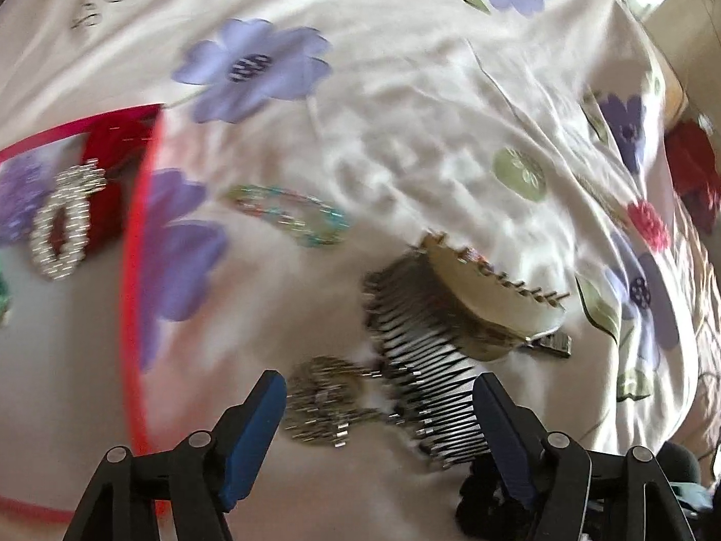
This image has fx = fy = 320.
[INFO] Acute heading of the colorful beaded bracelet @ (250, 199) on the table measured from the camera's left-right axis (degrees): 28°
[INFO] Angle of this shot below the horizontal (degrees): 60°
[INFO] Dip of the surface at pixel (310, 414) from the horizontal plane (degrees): 4°
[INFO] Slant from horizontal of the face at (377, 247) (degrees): 0°
